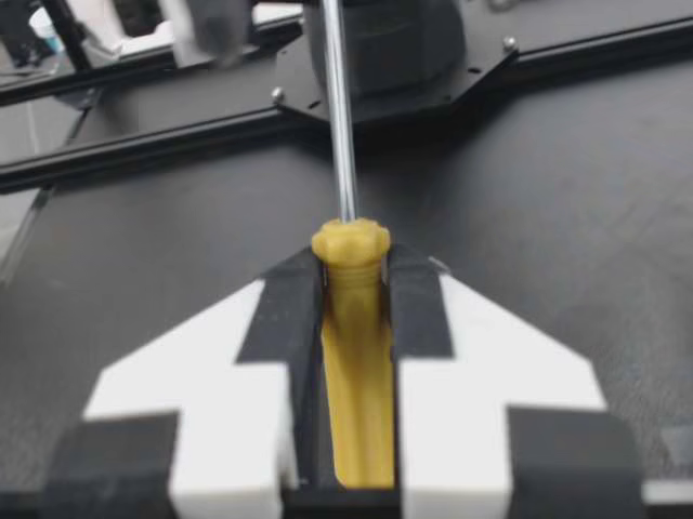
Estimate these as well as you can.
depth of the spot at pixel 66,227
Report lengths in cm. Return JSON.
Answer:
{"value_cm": 55.0}
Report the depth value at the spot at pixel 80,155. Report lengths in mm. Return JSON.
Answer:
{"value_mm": 601}
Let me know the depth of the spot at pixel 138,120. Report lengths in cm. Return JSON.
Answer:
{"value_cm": 65.7}
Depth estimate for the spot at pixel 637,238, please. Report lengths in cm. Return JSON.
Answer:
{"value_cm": 40.8}
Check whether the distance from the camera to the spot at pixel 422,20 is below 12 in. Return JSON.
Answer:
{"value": false}
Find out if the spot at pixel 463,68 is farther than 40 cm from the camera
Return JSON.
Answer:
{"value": true}
